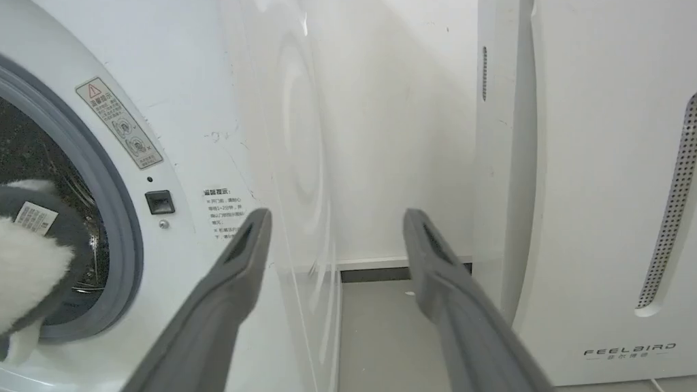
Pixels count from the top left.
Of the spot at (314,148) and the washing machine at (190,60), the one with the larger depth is the spot at (314,148).
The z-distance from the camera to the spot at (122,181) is 11.5 in.
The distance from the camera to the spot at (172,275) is 12.8 in.
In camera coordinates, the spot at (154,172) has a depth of 11.2 in.
